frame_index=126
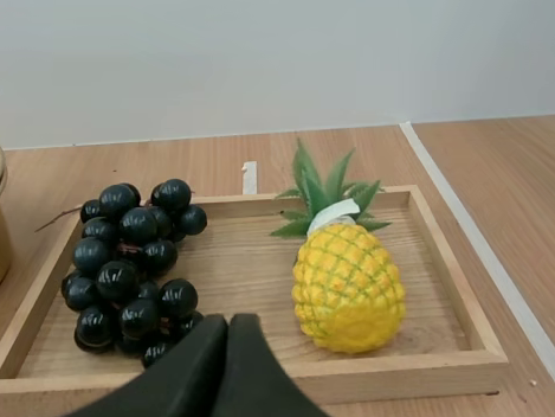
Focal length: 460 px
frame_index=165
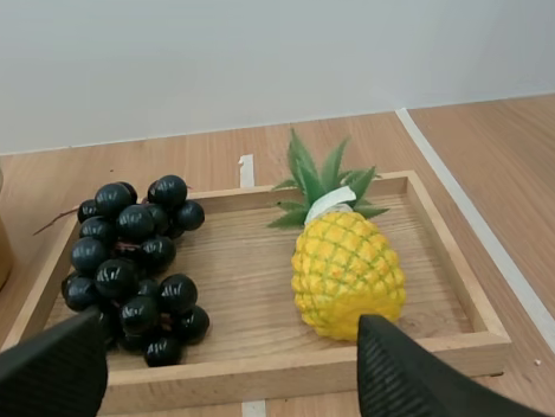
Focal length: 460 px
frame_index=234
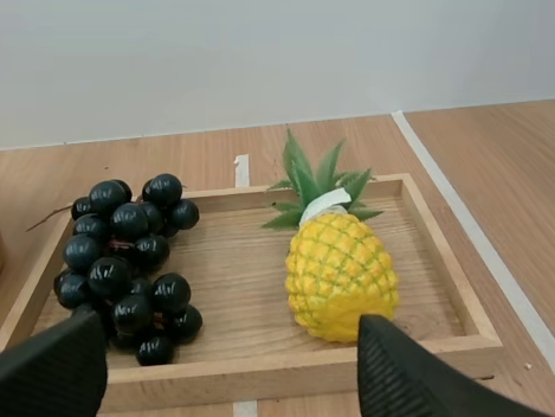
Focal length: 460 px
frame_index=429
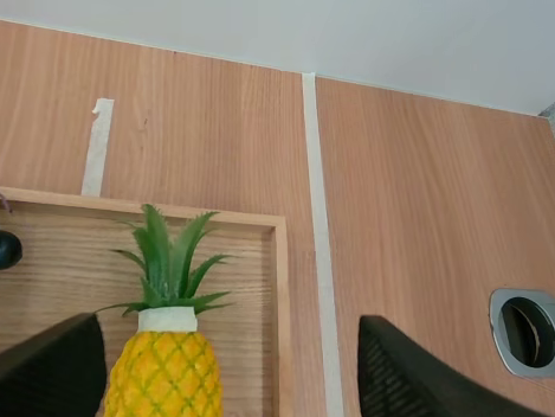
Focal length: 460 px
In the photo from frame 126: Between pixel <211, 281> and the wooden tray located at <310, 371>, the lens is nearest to the wooden tray located at <310, 371>.
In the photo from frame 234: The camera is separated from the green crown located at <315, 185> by 28.6 cm.
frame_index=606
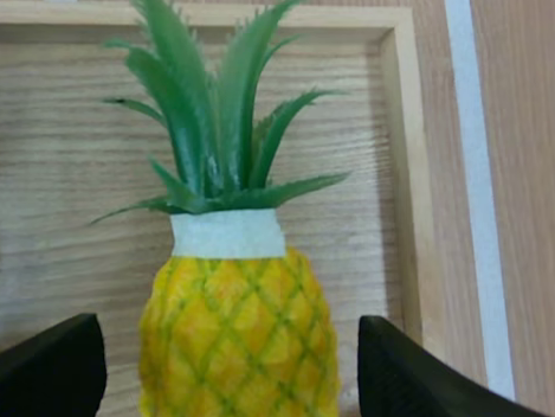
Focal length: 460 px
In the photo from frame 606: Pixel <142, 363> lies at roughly 12.1 cm from the camera.
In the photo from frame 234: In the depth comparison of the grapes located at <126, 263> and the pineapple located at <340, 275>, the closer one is the pineapple.
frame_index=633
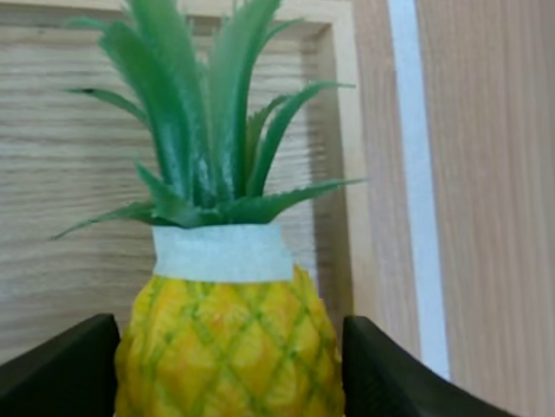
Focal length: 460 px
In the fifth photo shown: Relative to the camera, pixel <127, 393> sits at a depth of 16.0 cm.
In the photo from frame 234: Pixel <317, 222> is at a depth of 24.8 cm.
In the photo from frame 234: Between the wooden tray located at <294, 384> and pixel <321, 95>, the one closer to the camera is the wooden tray located at <294, 384>.
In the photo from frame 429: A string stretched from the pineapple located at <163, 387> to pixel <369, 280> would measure 18.0 cm.
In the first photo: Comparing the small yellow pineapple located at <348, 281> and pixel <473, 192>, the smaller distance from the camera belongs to the small yellow pineapple located at <348, 281>.
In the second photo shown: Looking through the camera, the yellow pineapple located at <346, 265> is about 21.7 cm away.
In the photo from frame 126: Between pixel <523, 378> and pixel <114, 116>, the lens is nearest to pixel <523, 378>.
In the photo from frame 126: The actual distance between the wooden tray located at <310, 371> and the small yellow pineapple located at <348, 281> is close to 4.8 cm.
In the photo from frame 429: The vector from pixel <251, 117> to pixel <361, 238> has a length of 13.1 cm.
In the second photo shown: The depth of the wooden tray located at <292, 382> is 22.5 cm.
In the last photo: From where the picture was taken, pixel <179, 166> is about 9.8 cm away.
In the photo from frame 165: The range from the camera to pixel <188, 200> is 30.7 cm.
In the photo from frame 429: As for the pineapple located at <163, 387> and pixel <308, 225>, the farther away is pixel <308, 225>.
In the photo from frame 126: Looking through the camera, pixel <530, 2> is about 42.4 cm away.
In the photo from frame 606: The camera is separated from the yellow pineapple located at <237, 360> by 11.1 cm.
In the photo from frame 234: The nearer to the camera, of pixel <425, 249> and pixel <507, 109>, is pixel <425, 249>.
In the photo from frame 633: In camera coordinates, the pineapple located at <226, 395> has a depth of 8.8 cm.
